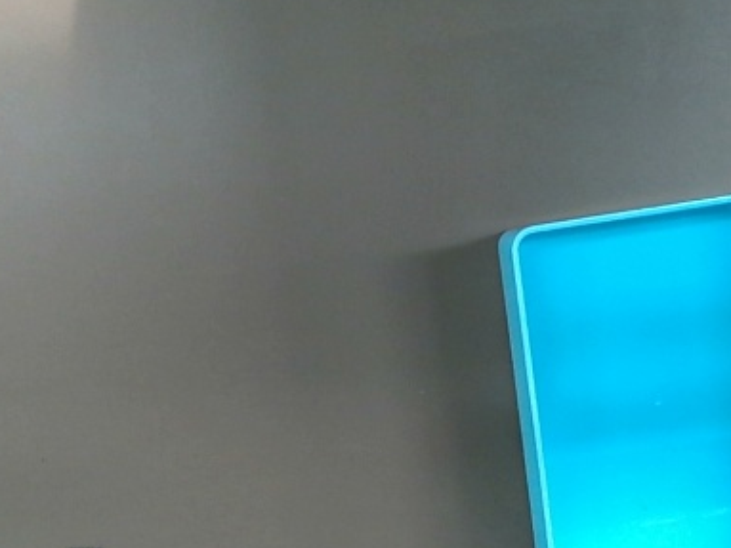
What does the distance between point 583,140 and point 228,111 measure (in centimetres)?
25.6

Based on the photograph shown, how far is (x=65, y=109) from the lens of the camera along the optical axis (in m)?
0.53

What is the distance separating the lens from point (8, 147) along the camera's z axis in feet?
1.75

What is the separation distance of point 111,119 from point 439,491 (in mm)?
365

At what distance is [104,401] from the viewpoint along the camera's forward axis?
550mm

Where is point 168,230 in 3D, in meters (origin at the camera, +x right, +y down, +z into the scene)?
(-0.142, -0.031, 0.540)

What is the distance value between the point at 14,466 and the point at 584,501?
0.44 metres

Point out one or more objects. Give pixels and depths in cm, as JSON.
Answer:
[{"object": "box", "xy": [676, 417], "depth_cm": 56.0}]

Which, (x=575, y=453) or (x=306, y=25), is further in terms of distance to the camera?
(x=575, y=453)

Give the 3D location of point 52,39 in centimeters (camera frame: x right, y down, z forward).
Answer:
(-22.0, -16.5, 52.8)

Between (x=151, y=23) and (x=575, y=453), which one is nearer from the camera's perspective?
(x=151, y=23)

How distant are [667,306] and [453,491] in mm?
214

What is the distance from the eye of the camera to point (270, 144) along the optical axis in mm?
535

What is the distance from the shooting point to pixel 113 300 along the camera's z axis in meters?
0.54

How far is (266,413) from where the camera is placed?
1.809 ft

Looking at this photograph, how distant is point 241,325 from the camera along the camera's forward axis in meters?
0.55

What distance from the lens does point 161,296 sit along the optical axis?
21.41 inches
